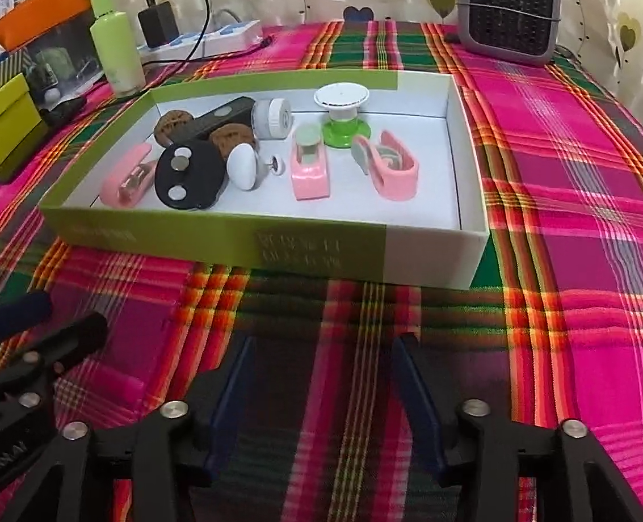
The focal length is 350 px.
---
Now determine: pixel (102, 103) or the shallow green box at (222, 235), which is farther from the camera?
Pixel (102, 103).

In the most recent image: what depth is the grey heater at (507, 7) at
25.6 centimeters.

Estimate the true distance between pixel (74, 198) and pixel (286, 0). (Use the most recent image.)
46.2 centimeters.

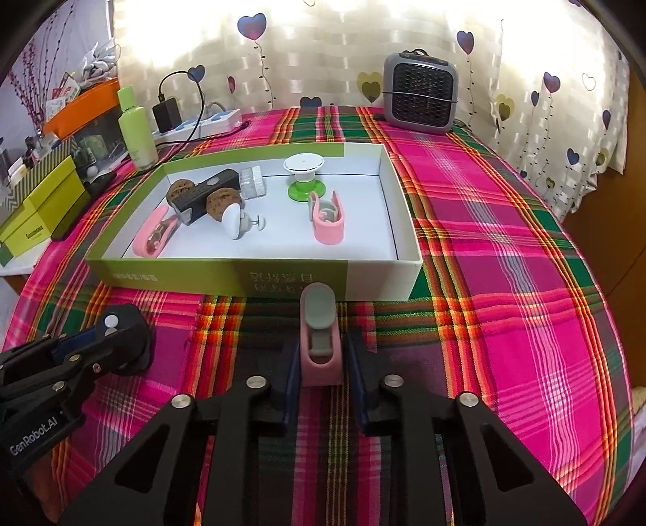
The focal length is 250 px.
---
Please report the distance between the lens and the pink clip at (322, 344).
10.7 centimeters.

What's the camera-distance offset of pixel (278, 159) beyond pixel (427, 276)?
7.0 centimeters.

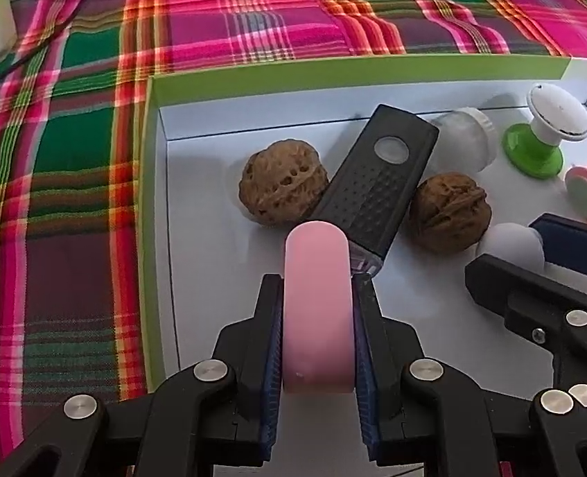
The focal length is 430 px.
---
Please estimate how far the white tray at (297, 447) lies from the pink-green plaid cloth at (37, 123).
18.0 centimeters.

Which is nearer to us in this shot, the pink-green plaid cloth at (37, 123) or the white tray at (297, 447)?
The white tray.

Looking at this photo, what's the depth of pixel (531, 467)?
6.3 centimeters.

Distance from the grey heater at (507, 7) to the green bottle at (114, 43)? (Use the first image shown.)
44.0 centimeters.

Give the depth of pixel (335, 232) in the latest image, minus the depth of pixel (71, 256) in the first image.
-6.3 centimeters.

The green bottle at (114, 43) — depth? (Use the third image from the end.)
29.6 centimeters.

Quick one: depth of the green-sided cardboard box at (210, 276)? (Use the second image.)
13.2 centimeters.

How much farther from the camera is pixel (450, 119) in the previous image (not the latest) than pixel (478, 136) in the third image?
14.8 centimeters.

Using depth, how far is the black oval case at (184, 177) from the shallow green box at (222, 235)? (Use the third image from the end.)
6.3 centimeters.

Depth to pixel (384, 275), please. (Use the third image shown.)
14.6 centimeters.

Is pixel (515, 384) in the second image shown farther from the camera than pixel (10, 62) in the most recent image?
No.

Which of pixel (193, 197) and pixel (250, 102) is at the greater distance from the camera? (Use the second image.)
Pixel (250, 102).

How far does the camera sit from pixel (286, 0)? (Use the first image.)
44.0 centimeters.

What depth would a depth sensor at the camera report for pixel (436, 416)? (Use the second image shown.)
6.2 centimeters.

